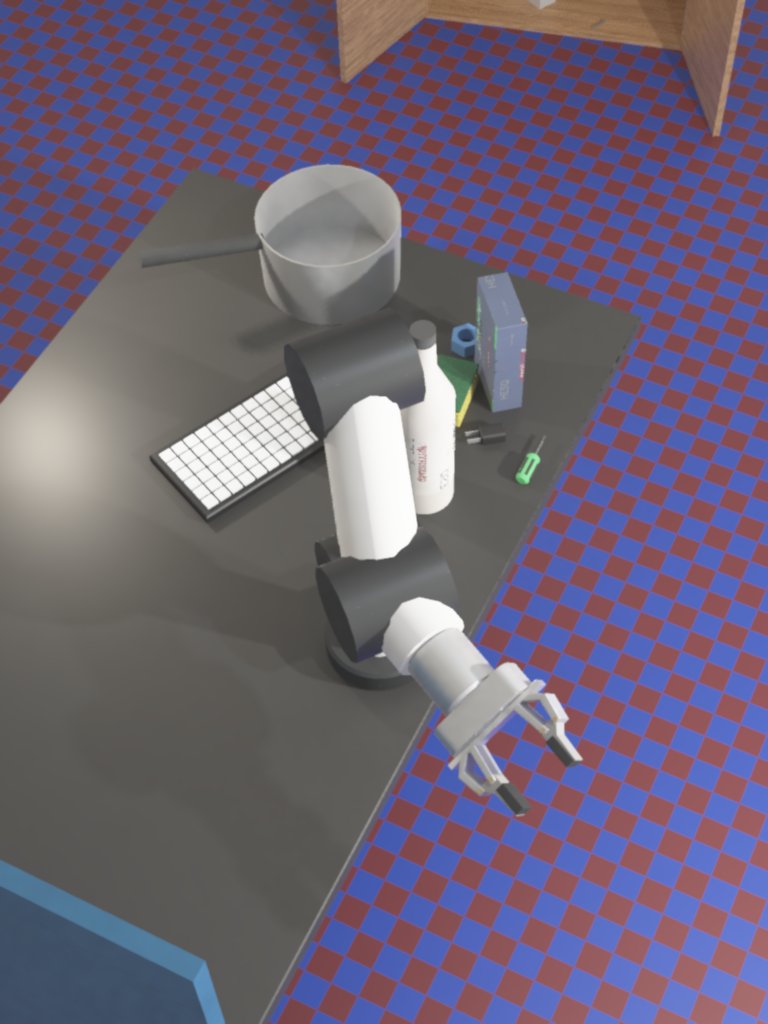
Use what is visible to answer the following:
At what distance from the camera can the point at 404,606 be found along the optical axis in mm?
1468

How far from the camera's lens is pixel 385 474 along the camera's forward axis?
4.898ft

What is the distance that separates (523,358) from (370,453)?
57.9 cm

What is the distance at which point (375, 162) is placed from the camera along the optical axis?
10.729 ft

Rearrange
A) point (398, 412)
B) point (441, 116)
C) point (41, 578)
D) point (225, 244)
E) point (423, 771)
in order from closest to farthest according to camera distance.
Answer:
point (398, 412)
point (41, 578)
point (225, 244)
point (423, 771)
point (441, 116)

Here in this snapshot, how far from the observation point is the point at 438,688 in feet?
4.759

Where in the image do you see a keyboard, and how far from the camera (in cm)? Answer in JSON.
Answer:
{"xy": [239, 450], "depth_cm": 204.6}

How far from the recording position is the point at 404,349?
4.921ft

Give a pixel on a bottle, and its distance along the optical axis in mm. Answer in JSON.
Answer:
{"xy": [430, 429], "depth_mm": 1865}

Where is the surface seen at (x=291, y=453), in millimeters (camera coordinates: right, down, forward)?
(-119, -75, 2042)

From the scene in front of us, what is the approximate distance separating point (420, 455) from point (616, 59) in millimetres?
1852

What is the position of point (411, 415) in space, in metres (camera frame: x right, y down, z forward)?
(0.032, -0.113, 1.850)

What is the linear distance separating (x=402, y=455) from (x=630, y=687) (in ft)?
3.728

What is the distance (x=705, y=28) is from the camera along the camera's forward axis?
10.680 ft

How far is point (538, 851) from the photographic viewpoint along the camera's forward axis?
2.371 meters

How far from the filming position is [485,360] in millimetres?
2073

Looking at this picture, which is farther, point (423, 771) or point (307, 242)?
point (423, 771)

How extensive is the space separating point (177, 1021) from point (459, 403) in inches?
35.77

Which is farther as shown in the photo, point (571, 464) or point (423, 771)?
point (571, 464)
